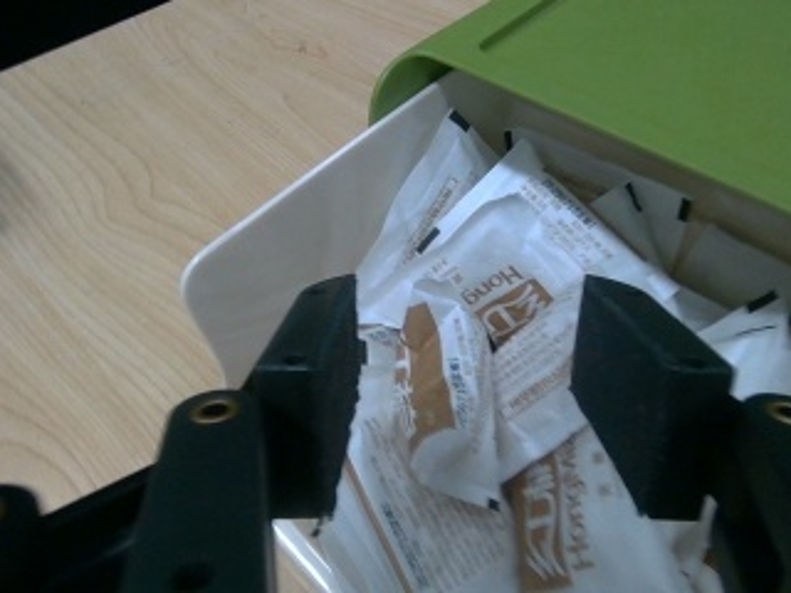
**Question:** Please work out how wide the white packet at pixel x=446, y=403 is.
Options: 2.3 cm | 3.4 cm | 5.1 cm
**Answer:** 2.3 cm

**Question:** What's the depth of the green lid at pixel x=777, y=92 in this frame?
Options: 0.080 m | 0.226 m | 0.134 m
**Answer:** 0.134 m

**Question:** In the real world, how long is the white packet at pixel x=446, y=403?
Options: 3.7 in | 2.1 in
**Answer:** 2.1 in

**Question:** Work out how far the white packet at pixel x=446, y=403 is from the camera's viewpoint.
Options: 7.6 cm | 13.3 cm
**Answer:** 13.3 cm

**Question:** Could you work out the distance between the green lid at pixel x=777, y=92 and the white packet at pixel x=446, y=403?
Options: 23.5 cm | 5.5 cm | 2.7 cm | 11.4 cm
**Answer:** 11.4 cm

